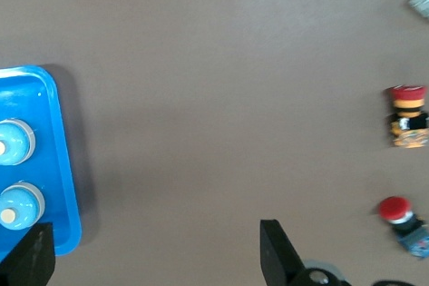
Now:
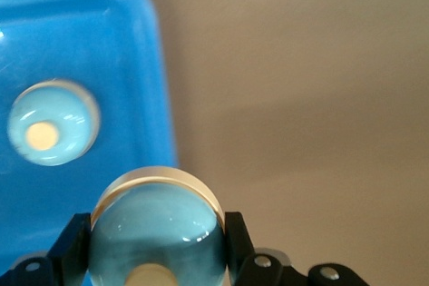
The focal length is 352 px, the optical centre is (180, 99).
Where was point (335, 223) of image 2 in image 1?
[181, 211]
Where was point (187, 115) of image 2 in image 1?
[85, 140]
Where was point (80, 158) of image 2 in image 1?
[26, 163]
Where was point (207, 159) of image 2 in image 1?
[97, 166]
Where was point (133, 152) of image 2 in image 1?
[55, 160]
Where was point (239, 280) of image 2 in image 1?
on the gripper
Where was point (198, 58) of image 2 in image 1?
[89, 107]
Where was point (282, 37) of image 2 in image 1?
[136, 95]
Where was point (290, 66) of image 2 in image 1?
[142, 112]
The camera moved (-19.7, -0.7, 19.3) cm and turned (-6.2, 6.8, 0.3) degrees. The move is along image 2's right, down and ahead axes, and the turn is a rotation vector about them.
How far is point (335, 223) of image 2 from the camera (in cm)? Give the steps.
Match in image 1: (181, 211)
Lens distortion: small
Corrected for the turn = (181, 211) rotated by (6.2, -6.8, -0.3) degrees = (140, 171)
Shift in x = 140 − 335 = -195 px
Pixels from centre = 140 − 180 = -40 px
Depth = (focal length × move right − pixels from centre × move ahead) / shift = (352 × (-19.7) − (-40) × 19.3) / (-195) = (-6934.4 − (-772)) / (-195) = -6162.4 / (-195) = 31.6 cm
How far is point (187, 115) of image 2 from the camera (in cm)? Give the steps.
Match in image 1: (85, 140)
Lens distortion: small
Corrected for the turn = (85, 140) rotated by (6.2, -6.8, -0.3) degrees = (39, 103)
Shift in x = 39 − 187 = -148 px
Pixels from centre = 39 − 180 = -141 px
Depth = (focal length × move right − pixels from centre × move ahead) / shift = (352 × (-19.7) − (-141) × 19.3) / (-148) = (-6934.4 − (-2721.3)) / (-148) = -4213.1 / (-148) = 28.5 cm
